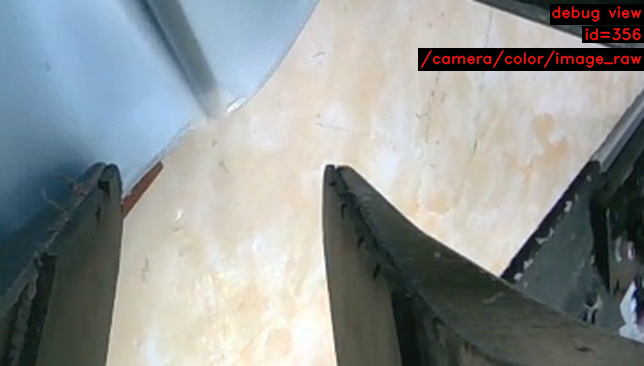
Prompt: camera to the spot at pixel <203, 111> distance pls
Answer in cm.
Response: 16.4

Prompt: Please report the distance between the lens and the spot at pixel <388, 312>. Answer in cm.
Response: 9.3

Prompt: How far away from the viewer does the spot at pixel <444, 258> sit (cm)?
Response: 10.3

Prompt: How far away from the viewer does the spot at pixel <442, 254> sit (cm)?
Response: 10.5

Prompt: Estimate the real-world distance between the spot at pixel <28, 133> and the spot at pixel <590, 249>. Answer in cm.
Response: 36.1

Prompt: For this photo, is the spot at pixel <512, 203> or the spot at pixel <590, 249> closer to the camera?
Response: spot at pixel <512, 203>

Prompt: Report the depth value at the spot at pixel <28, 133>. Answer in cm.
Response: 12.7

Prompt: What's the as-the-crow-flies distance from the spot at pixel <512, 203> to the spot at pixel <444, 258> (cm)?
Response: 24.8

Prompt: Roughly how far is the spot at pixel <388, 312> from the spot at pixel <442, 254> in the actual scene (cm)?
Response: 1.6

